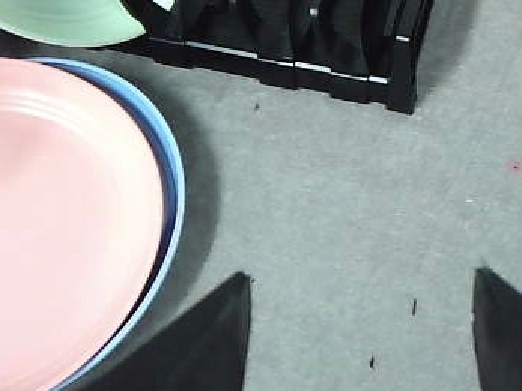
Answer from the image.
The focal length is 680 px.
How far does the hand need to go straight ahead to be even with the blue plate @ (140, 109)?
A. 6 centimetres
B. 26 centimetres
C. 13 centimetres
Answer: B. 26 centimetres
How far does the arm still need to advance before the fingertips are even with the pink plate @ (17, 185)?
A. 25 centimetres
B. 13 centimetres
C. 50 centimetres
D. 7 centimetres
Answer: A. 25 centimetres
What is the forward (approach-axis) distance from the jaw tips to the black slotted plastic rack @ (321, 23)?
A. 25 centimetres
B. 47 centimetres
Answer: A. 25 centimetres
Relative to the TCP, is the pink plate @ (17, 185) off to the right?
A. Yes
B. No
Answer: B. No
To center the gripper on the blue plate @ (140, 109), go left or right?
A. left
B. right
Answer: A. left
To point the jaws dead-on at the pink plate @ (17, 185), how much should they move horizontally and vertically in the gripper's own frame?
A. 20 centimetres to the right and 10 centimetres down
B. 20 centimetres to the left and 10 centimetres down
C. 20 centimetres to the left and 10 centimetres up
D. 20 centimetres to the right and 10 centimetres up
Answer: B. 20 centimetres to the left and 10 centimetres down
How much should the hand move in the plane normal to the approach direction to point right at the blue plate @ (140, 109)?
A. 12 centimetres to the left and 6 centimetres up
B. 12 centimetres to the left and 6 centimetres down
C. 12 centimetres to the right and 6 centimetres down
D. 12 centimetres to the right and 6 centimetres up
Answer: B. 12 centimetres to the left and 6 centimetres down
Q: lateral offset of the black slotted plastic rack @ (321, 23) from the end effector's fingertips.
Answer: 2 centimetres to the left
